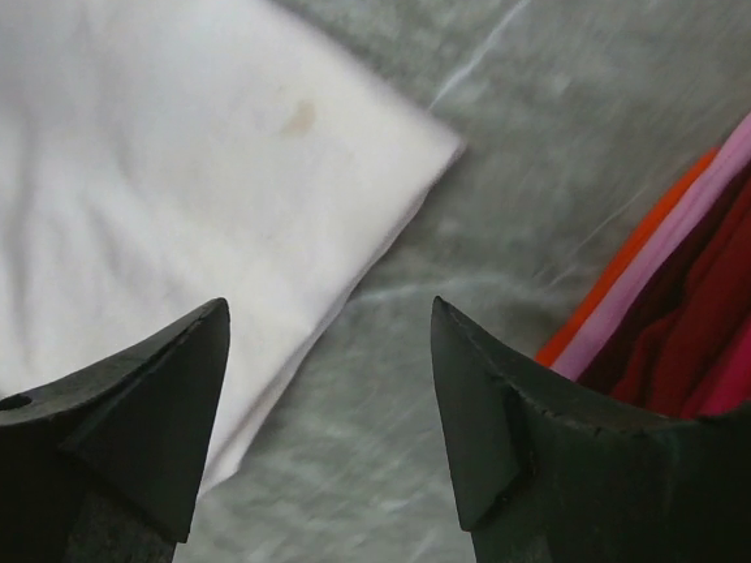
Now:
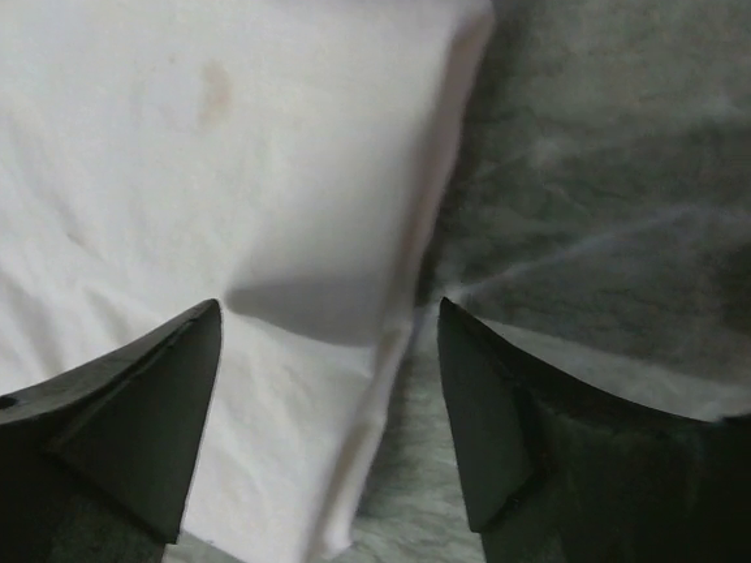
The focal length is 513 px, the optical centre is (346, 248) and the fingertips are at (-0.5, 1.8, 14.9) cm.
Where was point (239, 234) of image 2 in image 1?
[271, 209]
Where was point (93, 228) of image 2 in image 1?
[145, 168]
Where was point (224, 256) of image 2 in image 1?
[251, 220]
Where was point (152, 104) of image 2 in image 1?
[250, 107]
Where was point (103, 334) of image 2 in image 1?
[96, 258]
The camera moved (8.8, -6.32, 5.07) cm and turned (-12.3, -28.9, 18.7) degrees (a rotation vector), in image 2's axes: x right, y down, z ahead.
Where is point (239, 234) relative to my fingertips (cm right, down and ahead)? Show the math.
Match in image 1: (271, 209)
Lens distortion: small
Corrected for the turn = (271, 209) rotated by (12.3, 28.9, -18.7) degrees = (507, 73)
Disparity in x = 507 - 239 = 268 px
Pixels from centre = 507 - 346 = 161 px
Depth = (focal length * move right - pixels from centre * move ahead) / disparity = (513 * 8.8 - 161 * 5.07) / 268 = (4514.4 - 816.27) / 268 = 3698.13 / 268 = 13.8 cm
Right of the camera = (x - centre x) * depth / focal length = (239 - 346) * 13.8 / 513 = -2.9 cm
Down from the camera = (y - centre y) * depth / focal length = (234 - 248) * 13.8 / 513 = -0.4 cm
Offset = (right, down, depth) - fingertips = (-2.9, -0.4, 13.8) - (-0.5, 1.8, 14.9) = (-2.4, -2.2, -1.1) cm
Would the fingertips close on that exact spot? no
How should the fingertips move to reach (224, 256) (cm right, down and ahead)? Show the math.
Match in image 1: (251, 220)
Lens distortion: small
Corrected for the turn = (251, 220) rotated by (12.3, 28.9, -18.7) degrees = (490, 93)
Disparity in x = 490 - 224 = 266 px
Pixels from centre = 490 - 346 = 144 px
Depth = (focal length * move right - pixels from centre * move ahead) / disparity = (513 * 8.8 - 144 * 5.07) / 266 = (4514.4 - 730.08) / 266 = 3784.32 / 266 = 14.2 cm
Right of the camera = (x - centre x) * depth / focal length = (224 - 346) * 14.2 / 513 = -3.4 cm
Down from the camera = (y - centre y) * depth / focal length = (256 - 248) * 14.2 / 513 = 0.2 cm
Offset = (right, down, depth) - fingertips = (-3.4, 0.2, 14.2) - (-0.5, 1.8, 14.9) = (-2.9, -1.6, -0.7) cm
Would the fingertips close on that exact spot? maybe
